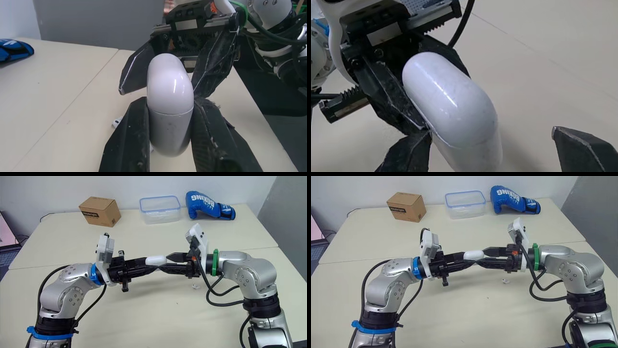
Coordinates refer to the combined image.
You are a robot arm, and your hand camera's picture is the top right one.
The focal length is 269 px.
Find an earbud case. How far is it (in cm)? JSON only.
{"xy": [450, 114], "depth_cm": 8.5}
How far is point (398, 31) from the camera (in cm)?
15.9
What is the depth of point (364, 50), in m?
0.15
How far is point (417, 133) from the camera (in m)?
0.08
